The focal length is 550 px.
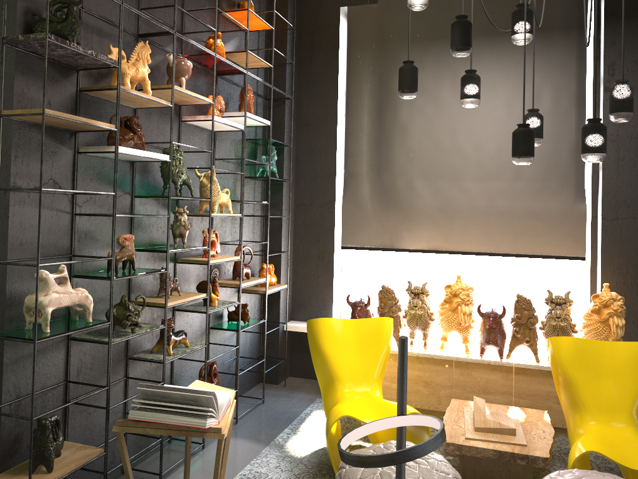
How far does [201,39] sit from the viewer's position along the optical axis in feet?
13.5

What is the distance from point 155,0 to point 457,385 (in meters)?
3.65

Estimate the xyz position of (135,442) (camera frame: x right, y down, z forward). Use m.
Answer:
(-1.17, 1.29, 3.64)

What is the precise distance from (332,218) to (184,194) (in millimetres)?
1836

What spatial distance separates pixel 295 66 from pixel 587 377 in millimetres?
3749

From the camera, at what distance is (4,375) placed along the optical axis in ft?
8.71

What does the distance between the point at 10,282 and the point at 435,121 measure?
12.4 feet

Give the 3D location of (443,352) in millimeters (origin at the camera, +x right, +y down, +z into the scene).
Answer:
(1025, 923, 4639)

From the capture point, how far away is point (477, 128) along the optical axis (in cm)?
501

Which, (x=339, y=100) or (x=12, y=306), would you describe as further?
(x=339, y=100)

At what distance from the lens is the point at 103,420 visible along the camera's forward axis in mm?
3338

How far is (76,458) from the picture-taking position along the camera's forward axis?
2842 millimetres

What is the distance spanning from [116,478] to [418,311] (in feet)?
8.11

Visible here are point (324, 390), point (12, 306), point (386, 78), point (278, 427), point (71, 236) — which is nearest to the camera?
point (12, 306)

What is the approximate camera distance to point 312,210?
218 inches

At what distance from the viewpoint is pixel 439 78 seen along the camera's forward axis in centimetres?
509

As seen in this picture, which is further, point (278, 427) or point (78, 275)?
point (278, 427)

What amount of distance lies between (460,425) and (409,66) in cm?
231

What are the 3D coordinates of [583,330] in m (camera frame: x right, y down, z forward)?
(1.99, 0.68, 4.24)

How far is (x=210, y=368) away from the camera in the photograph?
421 centimetres

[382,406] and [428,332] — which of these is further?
[428,332]

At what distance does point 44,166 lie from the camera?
2794 mm

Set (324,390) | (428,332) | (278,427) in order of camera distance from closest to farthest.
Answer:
(324,390)
(278,427)
(428,332)
